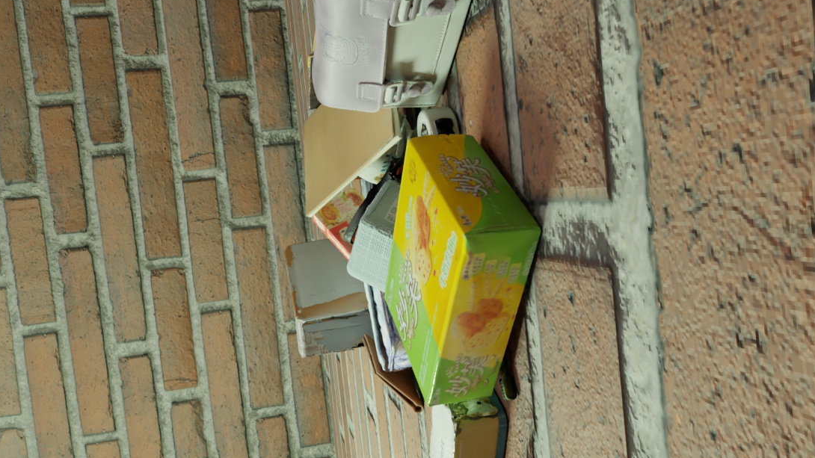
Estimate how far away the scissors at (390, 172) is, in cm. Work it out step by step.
Edge pixels: (420, 108), (353, 242)
Physical span across the view ≈ 19.0 cm
Span in pixels = √((420 − 353)² + (242 − 108)²) = 150 px
Focal length ≈ 690 px
Depth = focal length × physical span / span in pixels = 690 × 19.0 / 150 = 87.4 cm
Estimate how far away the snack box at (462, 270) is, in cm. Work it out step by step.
Edge pixels: (469, 135), (431, 406)
Physical span across the view ≈ 25.8 cm
Span in pixels = √((469 − 431)² + (406 − 135)²) = 274 px
Depth = focal length × physical span / span in pixels = 690 × 25.8 / 274 = 65.0 cm
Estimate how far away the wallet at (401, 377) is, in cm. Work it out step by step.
Edge pixels: (362, 342), (423, 400)
Physical span across the view ≈ 13.2 cm
Span in pixels = √((423 − 362)² + (400 − 342)²) = 84 px
Depth = focal length × physical span / span in pixels = 690 × 13.2 / 84 = 108.4 cm
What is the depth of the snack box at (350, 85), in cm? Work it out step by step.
Edge pixels: (308, 65), (402, 87)
Physical span across the view ≈ 12.8 cm
Span in pixels = √((402 − 308)² + (87 − 65)²) = 97 px
Depth = focal length × physical span / span in pixels = 690 × 12.8 / 97 = 91.1 cm
